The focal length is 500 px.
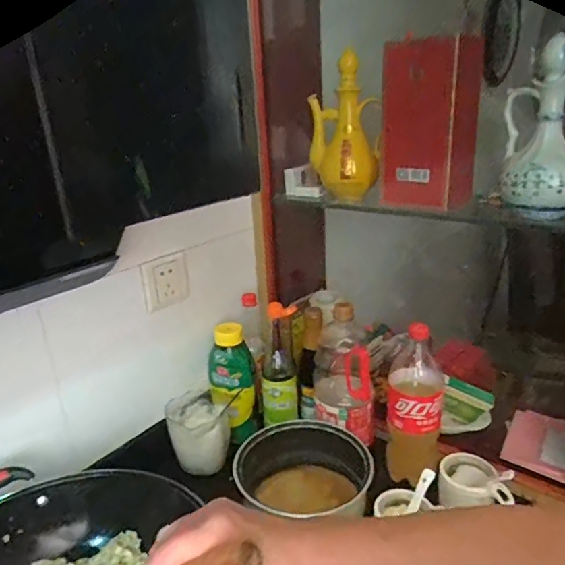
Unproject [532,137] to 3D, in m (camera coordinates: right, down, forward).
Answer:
(0.349, -0.203, 0.690)

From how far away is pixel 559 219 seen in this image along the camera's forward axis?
72.6 cm

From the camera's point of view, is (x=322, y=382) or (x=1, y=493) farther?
(x=322, y=382)

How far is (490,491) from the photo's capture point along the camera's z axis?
0.735m

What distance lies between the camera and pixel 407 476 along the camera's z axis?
879 mm

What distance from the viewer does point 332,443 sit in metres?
0.847

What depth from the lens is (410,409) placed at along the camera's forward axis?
2.617 ft

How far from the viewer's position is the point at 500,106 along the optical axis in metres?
0.703

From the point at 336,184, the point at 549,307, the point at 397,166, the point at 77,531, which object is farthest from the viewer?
the point at 549,307

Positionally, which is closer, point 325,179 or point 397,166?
point 397,166

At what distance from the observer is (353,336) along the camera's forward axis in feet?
2.853

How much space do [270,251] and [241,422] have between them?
0.345 meters

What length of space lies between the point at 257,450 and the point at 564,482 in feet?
1.682

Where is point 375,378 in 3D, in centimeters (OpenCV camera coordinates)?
(20.9, 21.5, 111.0)

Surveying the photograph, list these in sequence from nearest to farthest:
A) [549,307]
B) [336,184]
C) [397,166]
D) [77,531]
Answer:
[77,531] < [397,166] < [336,184] < [549,307]

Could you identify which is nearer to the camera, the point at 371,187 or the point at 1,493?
the point at 1,493

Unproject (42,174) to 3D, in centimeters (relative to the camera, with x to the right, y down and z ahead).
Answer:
(-31.8, -14.2, 65.5)

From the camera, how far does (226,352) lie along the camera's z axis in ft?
3.006

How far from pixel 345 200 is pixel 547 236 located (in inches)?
14.22

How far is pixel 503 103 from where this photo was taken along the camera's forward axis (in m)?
0.695

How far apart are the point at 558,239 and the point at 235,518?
67.7cm

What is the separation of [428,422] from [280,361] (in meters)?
0.285

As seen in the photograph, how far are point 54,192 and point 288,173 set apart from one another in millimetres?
459
